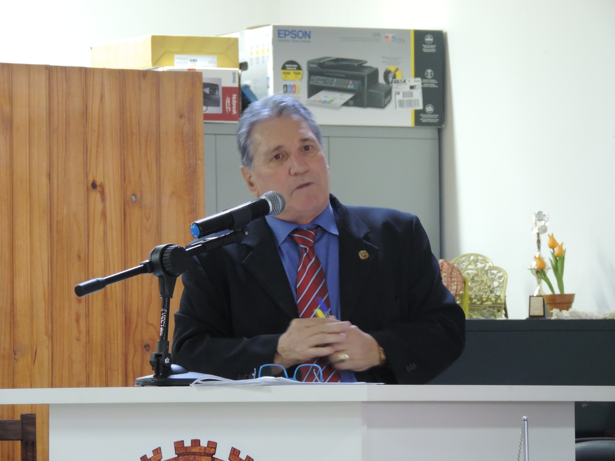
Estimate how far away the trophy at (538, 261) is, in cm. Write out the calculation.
Edges: (538, 211), (537, 318)
True size parallel to the image plane ≈ 29.7 cm
Size in the image = √((538 - 537)² + (318 - 211)²) = 107 px
Focal length ≈ 4420 px
Distance from the camera = focal length · true size / size in the image = 4420 · 29.7 / 107 = 1226.9 cm
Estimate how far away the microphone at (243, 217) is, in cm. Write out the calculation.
Edges: (193, 235), (284, 198)
True size parallel to the image plane ≈ 20.0 cm
Size in the image = √((284 - 193)² + (235 - 198)²) = 98 px
Distance from the camera = focal length · true size / size in the image = 4420 · 20.0 / 98 = 902.0 cm
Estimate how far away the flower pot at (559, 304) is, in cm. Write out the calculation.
Edges: (542, 296), (574, 296)
True size parallel to the image plane ≈ 8.9 cm
Size in the image = 574 - 542 = 32 px
Distance from the camera = focal length · true size / size in the image = 4420 · 8.9 / 32 = 1229.3 cm
